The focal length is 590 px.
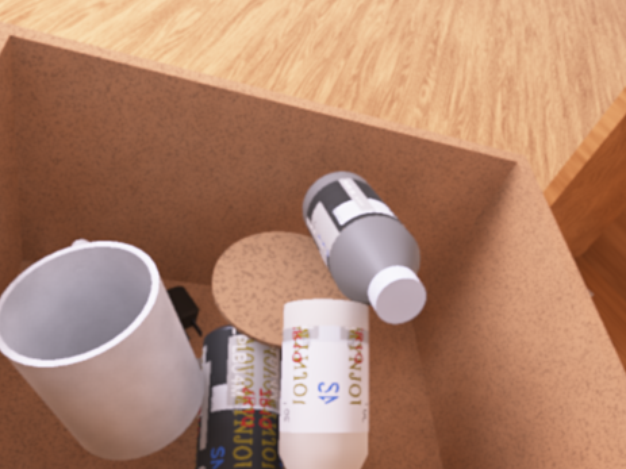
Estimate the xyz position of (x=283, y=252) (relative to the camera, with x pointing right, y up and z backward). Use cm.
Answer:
(-2.1, -1.3, -43.3)

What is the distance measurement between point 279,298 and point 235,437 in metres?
0.096

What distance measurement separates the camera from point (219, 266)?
0.411 meters

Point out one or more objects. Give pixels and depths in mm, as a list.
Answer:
- coaster [269,283]: 409 mm
- mug [112,380]: 295 mm
- bottle [325,391]: 322 mm

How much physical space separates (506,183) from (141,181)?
0.300m

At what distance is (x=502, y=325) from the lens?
0.467m

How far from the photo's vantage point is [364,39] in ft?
3.469

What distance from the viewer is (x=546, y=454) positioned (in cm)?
38.9

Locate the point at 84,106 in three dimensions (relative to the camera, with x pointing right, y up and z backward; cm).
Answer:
(-15.7, 8.8, -43.0)

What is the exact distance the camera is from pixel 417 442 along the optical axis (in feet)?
1.724

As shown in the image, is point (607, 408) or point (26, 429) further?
point (26, 429)

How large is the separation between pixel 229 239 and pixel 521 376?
272mm

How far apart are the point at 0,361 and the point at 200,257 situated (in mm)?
176

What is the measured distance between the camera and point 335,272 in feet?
1.173

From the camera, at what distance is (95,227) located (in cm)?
51.5

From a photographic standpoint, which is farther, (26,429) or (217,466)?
(26,429)

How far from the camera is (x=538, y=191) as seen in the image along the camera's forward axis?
0.467m
